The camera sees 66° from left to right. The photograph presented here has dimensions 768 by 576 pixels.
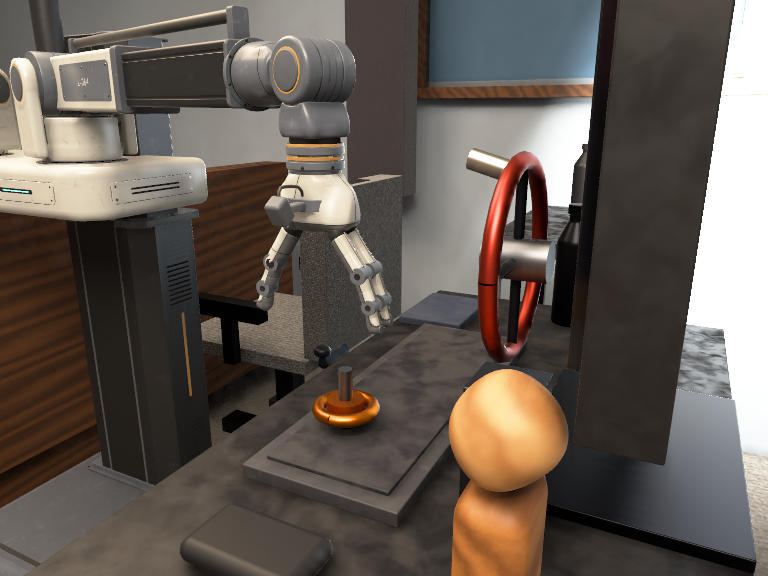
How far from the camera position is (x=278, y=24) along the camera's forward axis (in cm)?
251.7

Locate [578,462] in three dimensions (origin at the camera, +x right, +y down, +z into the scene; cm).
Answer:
(22.8, 20.4, 69.7)

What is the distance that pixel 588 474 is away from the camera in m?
0.674

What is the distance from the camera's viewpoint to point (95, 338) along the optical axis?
1408 millimetres

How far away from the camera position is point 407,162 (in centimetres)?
219.4

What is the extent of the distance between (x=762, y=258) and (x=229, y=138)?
7.253 ft

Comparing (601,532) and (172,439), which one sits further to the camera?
(172,439)

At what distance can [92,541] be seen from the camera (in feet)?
1.937

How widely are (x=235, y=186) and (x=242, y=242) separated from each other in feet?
0.715

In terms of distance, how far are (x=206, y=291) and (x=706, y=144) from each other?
200.6 centimetres

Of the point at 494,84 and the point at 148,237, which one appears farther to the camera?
the point at 494,84

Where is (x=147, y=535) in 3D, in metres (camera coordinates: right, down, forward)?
(-0.238, 0.249, 0.599)

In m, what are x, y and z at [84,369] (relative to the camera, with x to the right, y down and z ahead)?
(-0.878, 0.239, 1.748)

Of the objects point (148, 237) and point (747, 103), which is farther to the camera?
point (747, 103)

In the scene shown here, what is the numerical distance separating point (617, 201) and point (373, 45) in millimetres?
1924

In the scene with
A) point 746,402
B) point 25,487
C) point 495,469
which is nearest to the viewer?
point 495,469

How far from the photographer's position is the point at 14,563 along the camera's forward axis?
4.018ft

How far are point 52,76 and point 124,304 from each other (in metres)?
0.524

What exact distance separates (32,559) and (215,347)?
689 millimetres

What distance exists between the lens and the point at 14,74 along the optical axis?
971mm

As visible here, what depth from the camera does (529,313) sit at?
59.9 cm

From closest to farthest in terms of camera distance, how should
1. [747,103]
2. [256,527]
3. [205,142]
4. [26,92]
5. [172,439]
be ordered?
[256,527] < [26,92] < [172,439] < [747,103] < [205,142]

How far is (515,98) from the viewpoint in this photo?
215.8 cm
